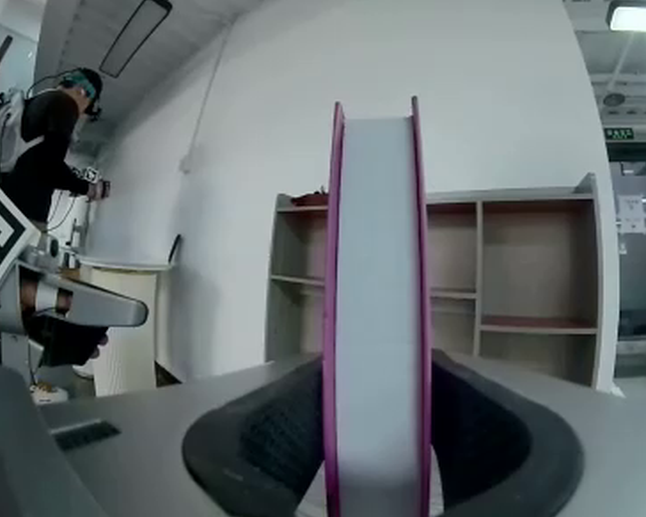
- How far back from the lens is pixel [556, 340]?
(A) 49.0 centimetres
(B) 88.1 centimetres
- (A)
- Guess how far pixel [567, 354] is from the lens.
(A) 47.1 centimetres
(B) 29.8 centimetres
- (A)
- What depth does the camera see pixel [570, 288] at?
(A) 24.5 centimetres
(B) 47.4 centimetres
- (B)
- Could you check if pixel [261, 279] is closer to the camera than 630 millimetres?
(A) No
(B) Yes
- (A)
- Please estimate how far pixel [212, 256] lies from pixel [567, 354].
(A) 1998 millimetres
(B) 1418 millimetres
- (B)
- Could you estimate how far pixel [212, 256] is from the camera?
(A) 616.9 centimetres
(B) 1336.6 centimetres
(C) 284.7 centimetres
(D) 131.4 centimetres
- (D)
